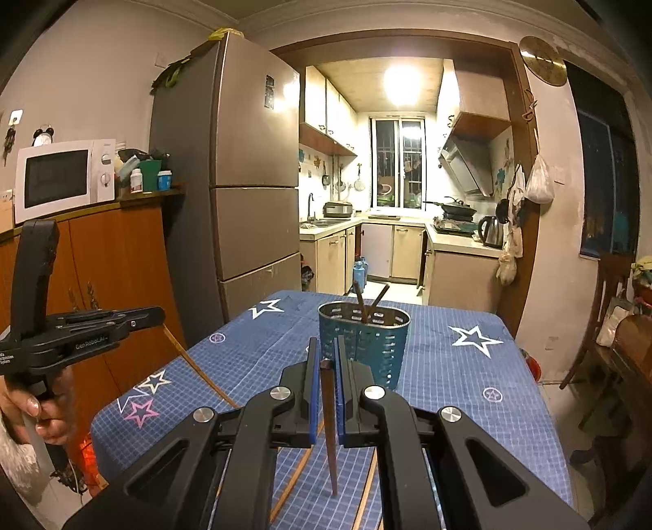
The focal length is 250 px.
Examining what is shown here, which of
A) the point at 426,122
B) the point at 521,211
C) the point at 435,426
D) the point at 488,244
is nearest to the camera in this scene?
the point at 435,426

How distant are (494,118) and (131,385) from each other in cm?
240.9

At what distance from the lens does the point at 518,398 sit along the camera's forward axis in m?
0.33

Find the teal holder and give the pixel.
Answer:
[364, 347]

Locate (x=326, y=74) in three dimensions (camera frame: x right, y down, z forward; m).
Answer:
(0.016, -2.001, 1.878)

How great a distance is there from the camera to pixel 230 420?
6.5cm

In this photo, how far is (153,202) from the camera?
78.6 centimetres

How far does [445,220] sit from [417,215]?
1.36m

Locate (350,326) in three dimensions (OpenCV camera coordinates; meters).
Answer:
(0.041, 0.077, 0.391)

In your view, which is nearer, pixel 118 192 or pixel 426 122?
pixel 118 192

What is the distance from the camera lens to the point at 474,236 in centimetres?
168.1

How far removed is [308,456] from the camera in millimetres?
285

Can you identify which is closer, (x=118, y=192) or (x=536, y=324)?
(x=118, y=192)

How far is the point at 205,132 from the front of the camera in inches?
29.90

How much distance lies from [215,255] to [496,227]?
1681 mm

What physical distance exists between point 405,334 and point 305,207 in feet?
8.15

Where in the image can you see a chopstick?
[329,428]

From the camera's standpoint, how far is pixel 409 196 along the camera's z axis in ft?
10.87

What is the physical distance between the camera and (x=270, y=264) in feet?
3.76
